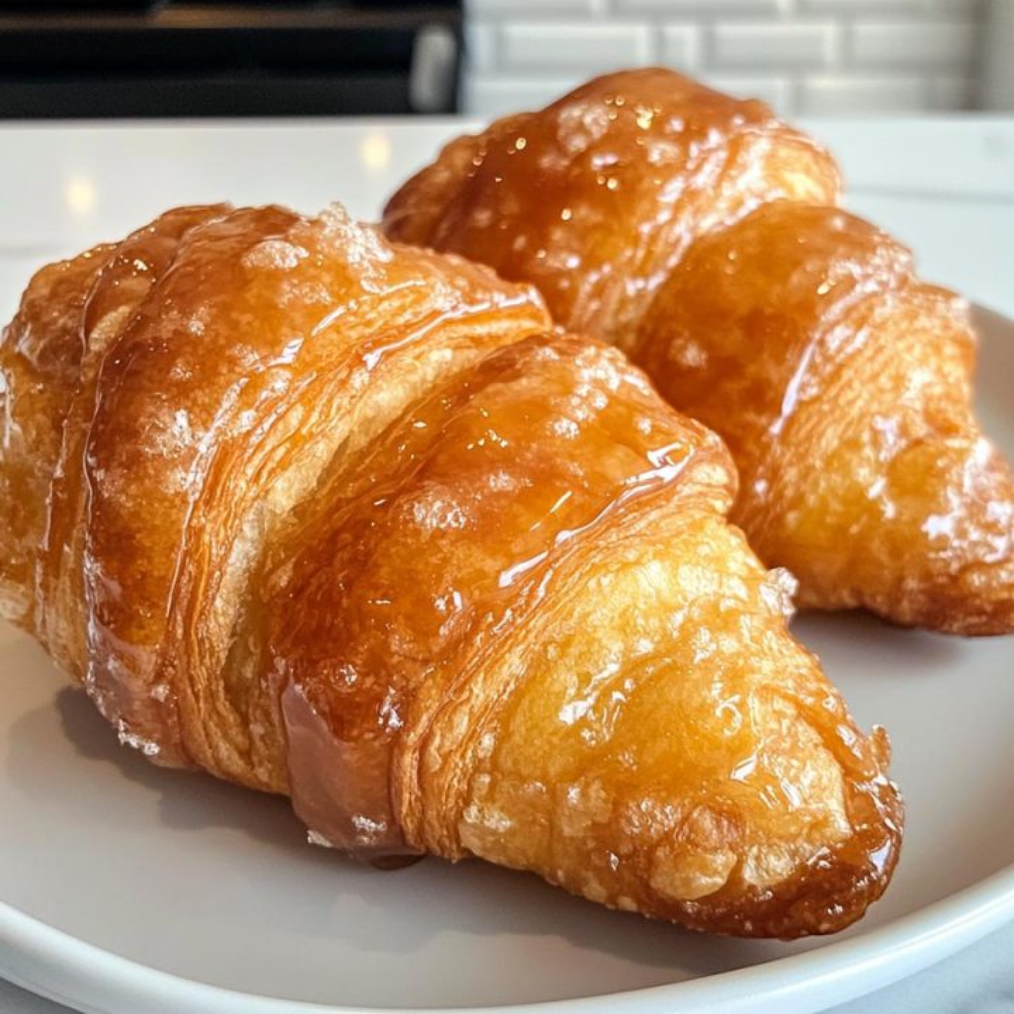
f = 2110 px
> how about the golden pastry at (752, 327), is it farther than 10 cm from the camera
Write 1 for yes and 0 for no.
1
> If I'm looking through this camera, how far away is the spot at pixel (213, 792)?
about 32.0 cm
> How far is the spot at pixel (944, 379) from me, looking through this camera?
about 36.3 cm
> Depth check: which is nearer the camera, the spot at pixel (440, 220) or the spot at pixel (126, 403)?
the spot at pixel (126, 403)
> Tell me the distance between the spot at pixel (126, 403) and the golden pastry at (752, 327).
about 10.7 cm
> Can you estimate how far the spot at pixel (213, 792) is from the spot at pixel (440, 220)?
about 11.4 cm
